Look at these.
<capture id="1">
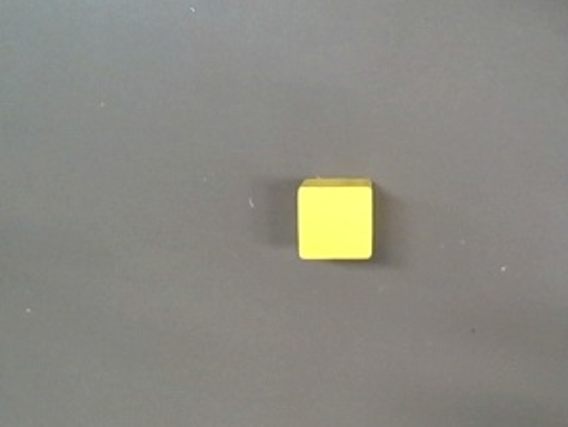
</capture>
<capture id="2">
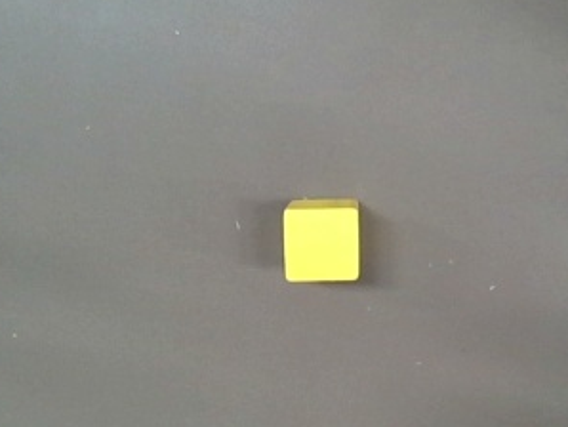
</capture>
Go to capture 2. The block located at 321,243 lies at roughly 494 millimetres from the camera.
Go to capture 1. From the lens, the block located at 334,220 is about 496 millimetres away.
